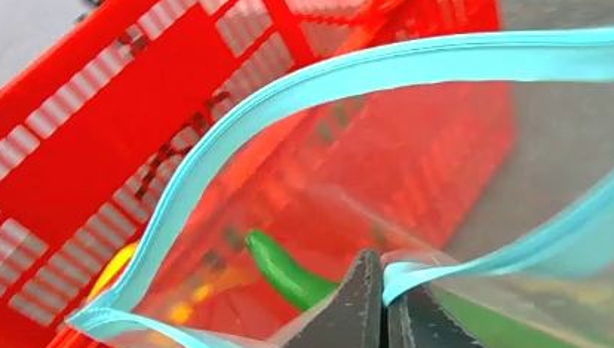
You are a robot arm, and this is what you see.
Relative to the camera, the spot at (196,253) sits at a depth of 32 centimeters.
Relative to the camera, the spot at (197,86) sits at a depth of 64 centimeters.
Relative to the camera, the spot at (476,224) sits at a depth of 53 centimeters.
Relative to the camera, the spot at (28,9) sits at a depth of 91 centimeters.
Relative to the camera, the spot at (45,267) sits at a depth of 58 centimeters.
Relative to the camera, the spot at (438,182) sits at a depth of 48 centimeters.
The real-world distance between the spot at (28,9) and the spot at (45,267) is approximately 47 centimeters.
